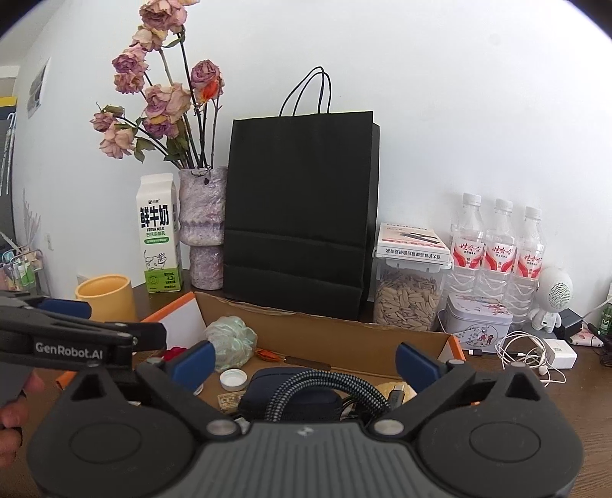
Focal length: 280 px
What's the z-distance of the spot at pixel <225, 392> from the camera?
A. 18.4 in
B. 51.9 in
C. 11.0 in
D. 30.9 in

C

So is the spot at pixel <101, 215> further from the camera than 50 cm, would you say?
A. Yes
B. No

A

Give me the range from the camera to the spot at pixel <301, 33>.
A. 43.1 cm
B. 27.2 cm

A

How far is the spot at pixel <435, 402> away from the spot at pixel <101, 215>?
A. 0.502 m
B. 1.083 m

B

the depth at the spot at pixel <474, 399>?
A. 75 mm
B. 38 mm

A

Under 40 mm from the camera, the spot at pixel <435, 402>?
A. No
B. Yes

A

